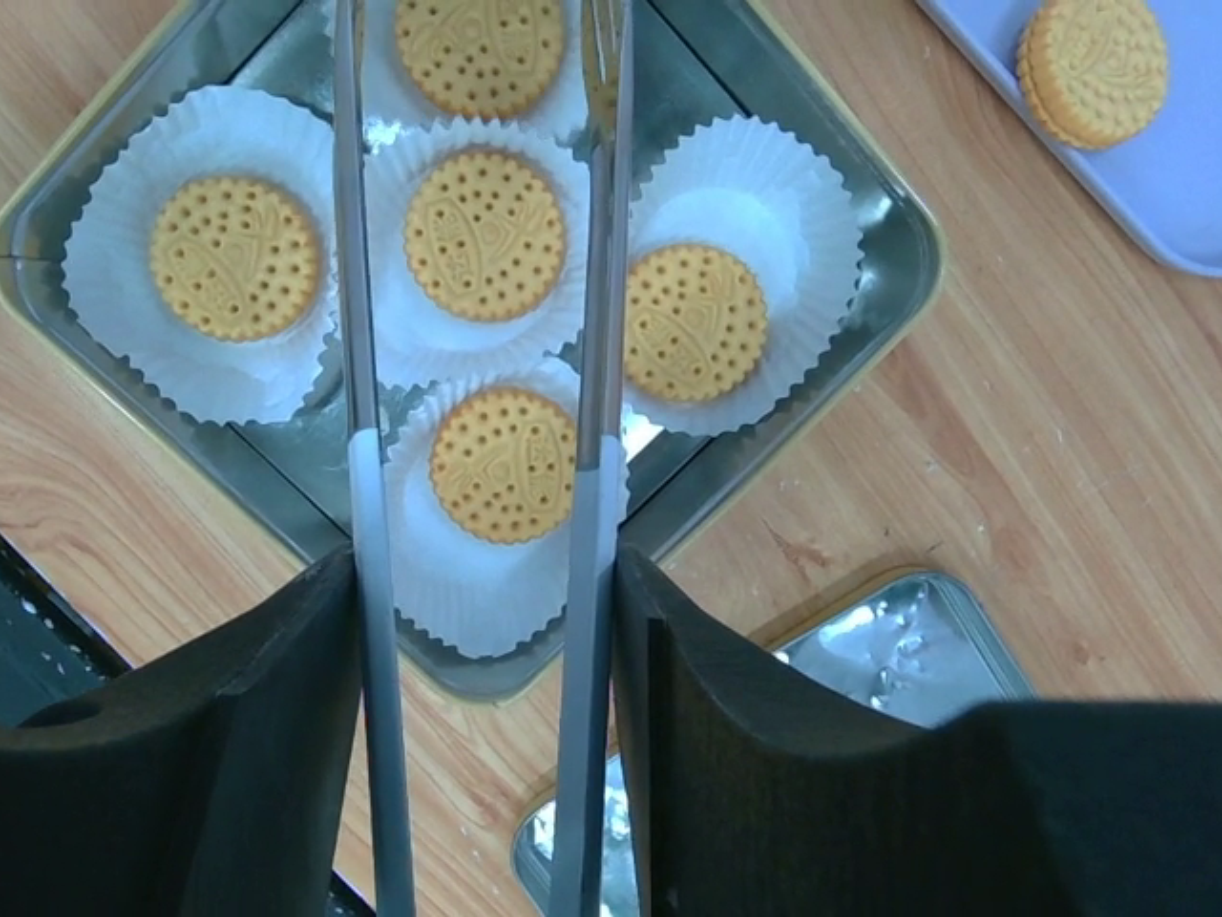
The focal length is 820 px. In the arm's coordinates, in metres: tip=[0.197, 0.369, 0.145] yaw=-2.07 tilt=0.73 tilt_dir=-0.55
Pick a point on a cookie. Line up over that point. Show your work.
Cookie: pixel (233, 234)
Spot straight below the gripper: (486, 467)
Gap right in the picture: about -0.073 m
Gap up in the picture: about 0.069 m
Picture right, in the arm's axes = (cos(yaw), sin(yaw)) = (cos(-2.07), sin(-2.07)) = (-0.479, -0.878)
Picture up, in the arm's axes = (-sin(yaw), cos(yaw)) = (0.878, -0.479)
Move = gap right * picture right + gap up * picture up = -0.073 * (-0.479, -0.878) + 0.069 * (0.878, -0.479) = (0.096, 0.031) m
Goal = tip + move = (0.197, 0.369) + (0.096, 0.031) = (0.293, 0.400) m
Distance to move = sqrt(0.096^2 + 0.031^2) = 0.101 m
Already lined up (within 0.02 m)? 0.101 >= 0.02, so no
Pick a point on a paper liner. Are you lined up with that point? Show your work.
Paper liner: pixel (233, 132)
Spot straight below the gripper: (486, 467)
Gap right in the picture: about -0.072 m
Gap up in the picture: about 0.096 m
Picture right, in the arm's axes = (cos(yaw), sin(yaw)) = (cos(-2.07), sin(-2.07)) = (-0.479, -0.878)
Picture up, in the arm's axes = (-sin(yaw), cos(yaw)) = (0.878, -0.479)
Move = gap right * picture right + gap up * picture up = -0.072 * (-0.479, -0.878) + 0.096 * (0.878, -0.479) = (0.119, 0.017) m
Goal = tip + move = (0.197, 0.369) + (0.119, 0.017) = (0.316, 0.386) m
Distance to move = sqrt(0.119^2 + 0.017^2) = 0.120 m
Lined up (within 0.02 m)? 0.120 >= 0.02, so no
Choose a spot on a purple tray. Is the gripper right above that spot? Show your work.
Purple tray: pixel (1217, 186)
Spot straight below the gripper: (486, 467)
Gap right in the picture: about 0.233 m
Gap up in the picture: about 0.089 m
Picture right, in the arm's axes = (cos(yaw), sin(yaw)) = (cos(-2.07), sin(-2.07)) = (-0.479, -0.878)
Picture up, in the arm's axes = (-sin(yaw), cos(yaw)) = (0.878, -0.479)
Move = gap right * picture right + gap up * picture up = 0.233 * (-0.479, -0.878) + 0.089 * (0.878, -0.479) = (-0.033, -0.247) m
Goal = tip + move = (0.197, 0.369) + (-0.033, -0.247) = (0.164, 0.122) m
Distance to move = sqrt((-0.033)^2 + (-0.247)^2) = 0.249 m
Lined up (within 0.02 m)? 0.249 >= 0.02, so no
